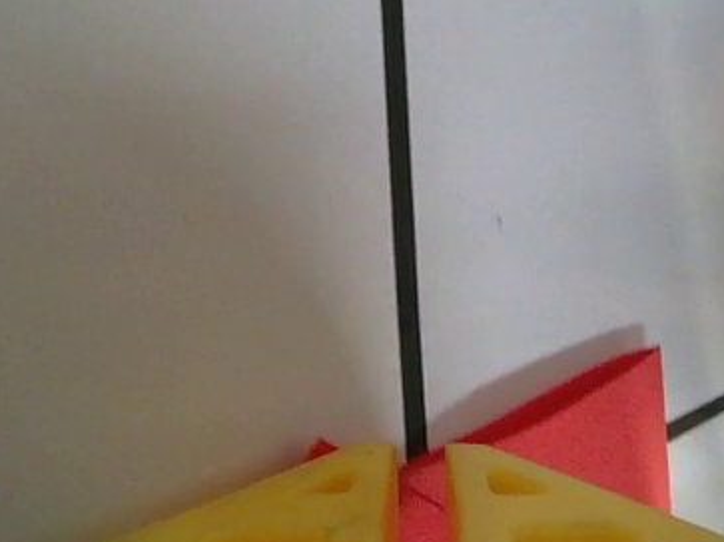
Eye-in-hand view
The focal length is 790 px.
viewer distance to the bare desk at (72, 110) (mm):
75
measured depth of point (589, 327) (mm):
130
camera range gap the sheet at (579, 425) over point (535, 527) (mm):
51
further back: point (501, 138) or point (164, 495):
point (501, 138)
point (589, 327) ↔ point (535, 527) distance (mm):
62
